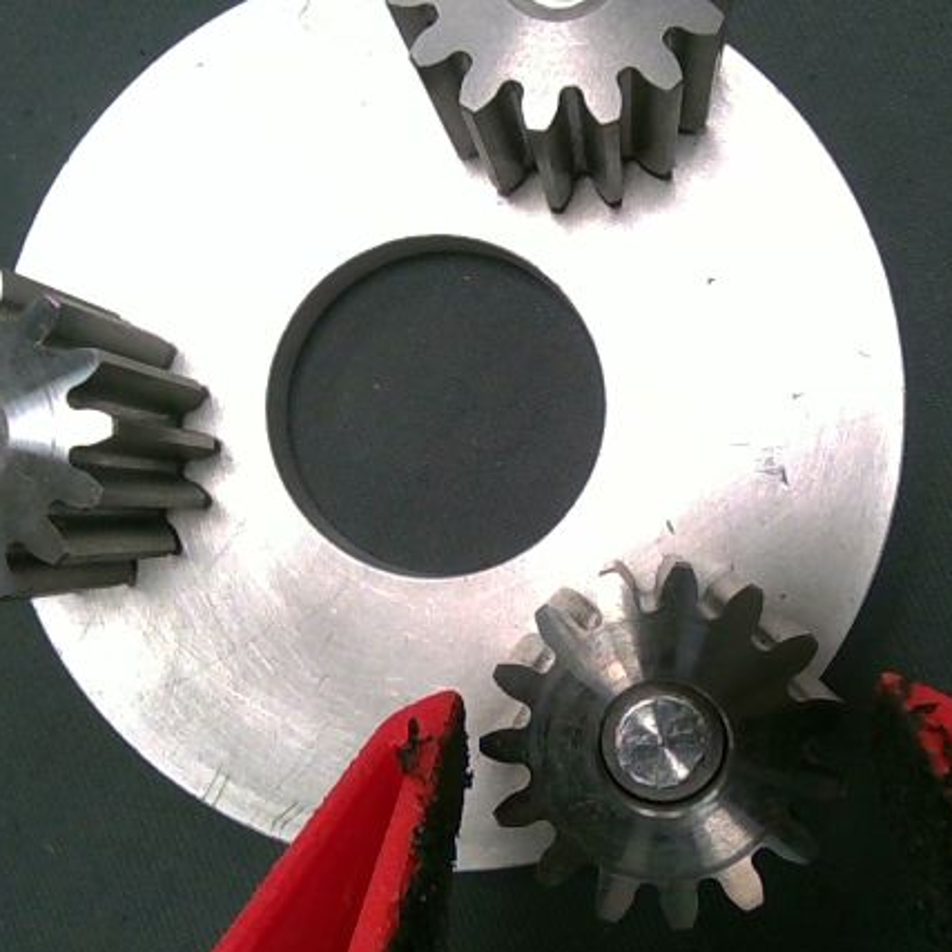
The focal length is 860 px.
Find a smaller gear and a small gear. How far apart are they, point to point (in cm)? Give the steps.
Smaller gear: at (667, 743), depth: about 9.5 cm
Small gear: at (565, 70), depth: about 10.6 cm
Offset in the image plane: about 8.1 cm
Depth offset = 10.6 - 9.5 = 1.1 cm
Distance = sqrt(offset in the image plane^2 + depth offset^2) = sqrt(8.1^2 + 1.1^2) = 8.2 cm
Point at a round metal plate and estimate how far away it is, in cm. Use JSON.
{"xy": [277, 152], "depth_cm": 13.2}
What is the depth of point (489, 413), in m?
0.137
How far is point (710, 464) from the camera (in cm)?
13.0
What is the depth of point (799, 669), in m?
0.097
